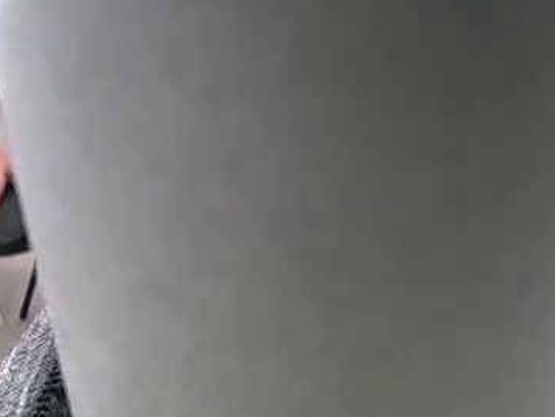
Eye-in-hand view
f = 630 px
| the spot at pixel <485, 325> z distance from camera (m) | 0.053 |
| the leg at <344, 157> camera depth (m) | 0.046 |
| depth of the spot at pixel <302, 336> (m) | 0.053 |
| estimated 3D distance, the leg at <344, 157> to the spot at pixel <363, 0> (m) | 0.011 |
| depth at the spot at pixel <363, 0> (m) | 0.041 |
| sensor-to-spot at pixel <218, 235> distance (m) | 0.049 |
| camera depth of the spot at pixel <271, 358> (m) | 0.054 |
